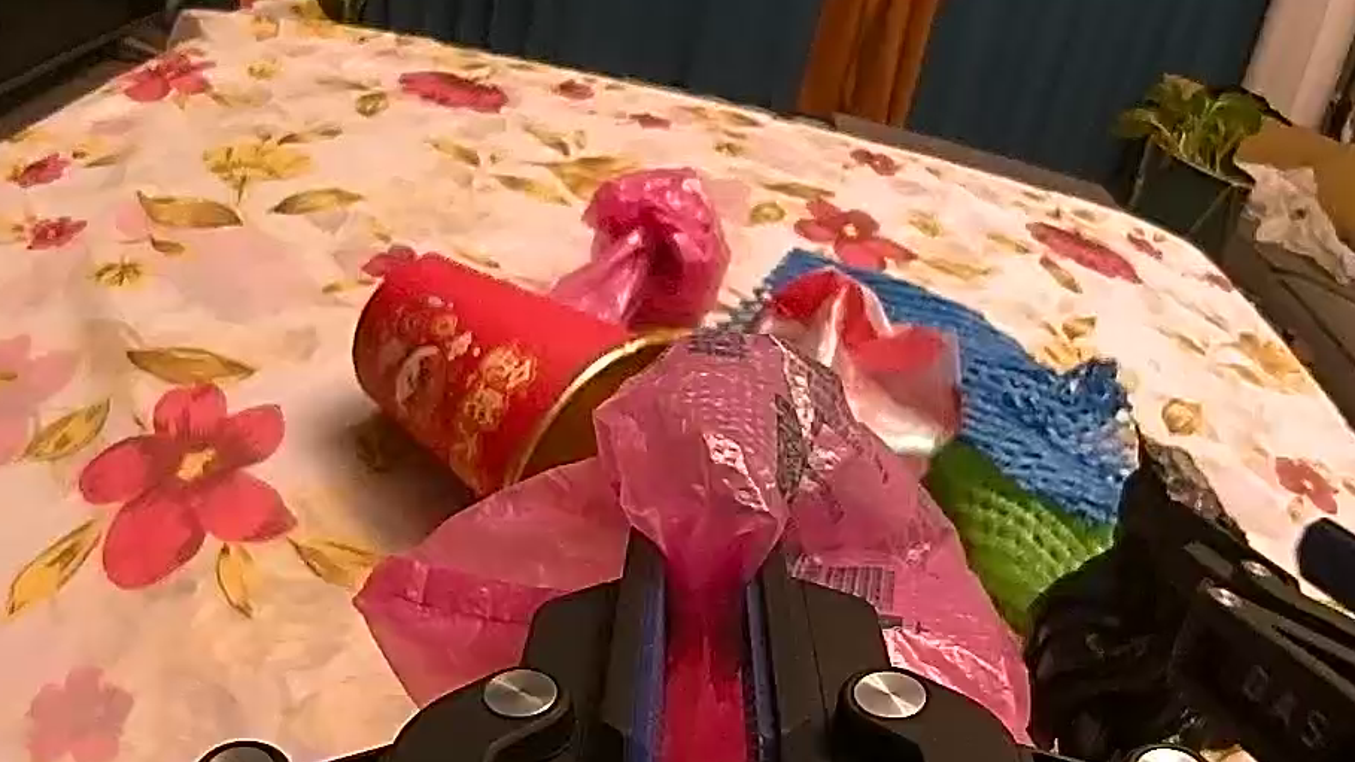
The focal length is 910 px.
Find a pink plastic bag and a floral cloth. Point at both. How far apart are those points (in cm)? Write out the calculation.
Pink plastic bag: at (661, 254), depth ≈ 35.5 cm
Floral cloth: at (24, 509), depth ≈ 20.6 cm
Difference across the image ≈ 19.8 cm
Depth difference = 35.5 − 20.6 = 14.9 cm
Straight-line distance = √(difference across the image² + depth difference²) = √(19.8² + 14.9²) = 24.8 cm
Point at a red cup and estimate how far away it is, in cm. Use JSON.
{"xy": [495, 375], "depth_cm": 23.5}
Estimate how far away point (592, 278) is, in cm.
34.1
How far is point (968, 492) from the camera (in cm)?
28.9
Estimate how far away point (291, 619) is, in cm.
20.7
